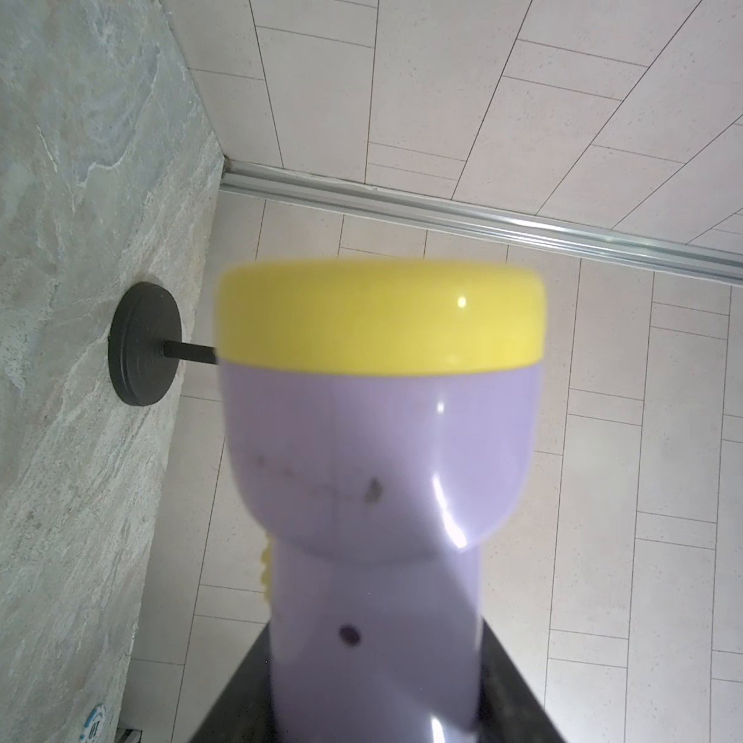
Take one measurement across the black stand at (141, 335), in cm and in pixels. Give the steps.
True size ≈ 9.6 cm
Opposite edges: (119, 302), (171, 381)
Size in the image = √((171 - 119)² + (381 - 302)²) = 95 px
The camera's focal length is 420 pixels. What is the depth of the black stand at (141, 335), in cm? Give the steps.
Depth = focal length · true size / size in the image = 420 · 9.6 / 95 = 42.4 cm
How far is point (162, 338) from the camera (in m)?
0.42
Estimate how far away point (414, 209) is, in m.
0.62
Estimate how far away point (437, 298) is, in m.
0.05
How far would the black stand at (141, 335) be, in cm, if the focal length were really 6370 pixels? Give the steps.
Depth = focal length · true size / size in the image = 6370 · 9.6 / 95 = 643.7 cm
